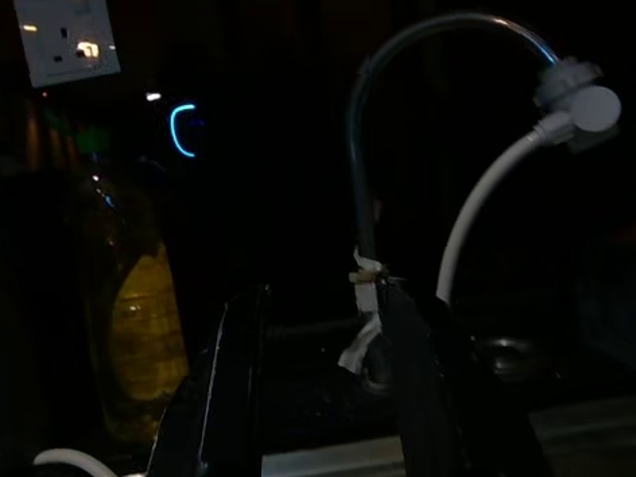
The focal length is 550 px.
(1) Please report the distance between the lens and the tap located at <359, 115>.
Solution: Estimated at 41.2 cm.
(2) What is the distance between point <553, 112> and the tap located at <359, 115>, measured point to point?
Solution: Best guess: 13.4 cm.
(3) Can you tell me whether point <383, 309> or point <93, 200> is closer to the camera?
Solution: Point <383, 309> is closest.
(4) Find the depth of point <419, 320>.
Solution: Its depth is about 9.2 cm.
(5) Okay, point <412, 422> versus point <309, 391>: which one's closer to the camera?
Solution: Point <412, 422> is nearer the lens.
